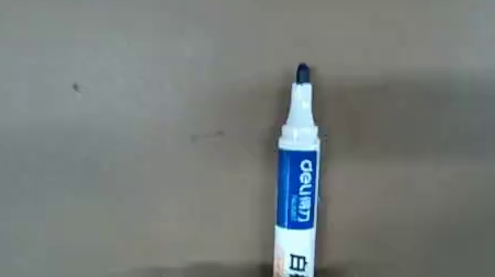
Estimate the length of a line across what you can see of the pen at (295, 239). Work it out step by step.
True size ≈ 1.5 cm
Endpoints: (274, 238), (316, 240)
Apparent size = √((316 - 274)² + (240 - 238)²) = 42 px
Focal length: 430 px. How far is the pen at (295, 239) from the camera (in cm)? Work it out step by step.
Depth = focal length × true size / apparent size = 430 × 1.5 / 42 = 15.4 cm
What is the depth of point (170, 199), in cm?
16.0
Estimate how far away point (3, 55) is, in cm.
15.3
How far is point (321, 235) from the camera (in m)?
0.162
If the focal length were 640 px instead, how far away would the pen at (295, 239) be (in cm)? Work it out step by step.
Depth = focal length × true size / apparent size = 640 × 1.5 / 42 = 22.9 cm
